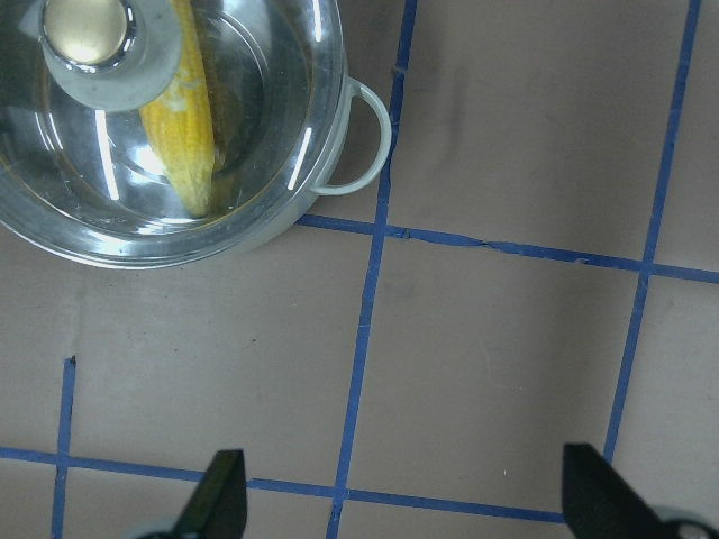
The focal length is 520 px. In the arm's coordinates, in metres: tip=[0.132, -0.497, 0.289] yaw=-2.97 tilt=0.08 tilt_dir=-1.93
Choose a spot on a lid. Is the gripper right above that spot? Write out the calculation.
Lid: pixel (246, 101)
Spot straight below the gripper: (363, 321)
Gap right in the image ≈ -0.085 m
Gap up in the image ≈ 0.176 m
Image right, in the arm's axes = (cos(yaw), sin(yaw)) = (cos(-2.97), sin(-2.97)) = (-0.985, -0.171)
Image up, in the arm's axes = (-sin(yaw), cos(yaw)) = (0.171, -0.985)
Move = gap right · image right + gap up · image up = -0.085 · (-0.985, -0.171) + 0.176 · (0.171, -0.985) = (0.114, -0.159) m
Target = tip + move = (0.132, -0.497) + (0.114, -0.159) = (0.246, -0.656) m
Distance to move = √(0.114² + (-0.159)²) = 0.196 m
Lined up (within 0.02 m)? 0.196 ≥ 0.02, so no
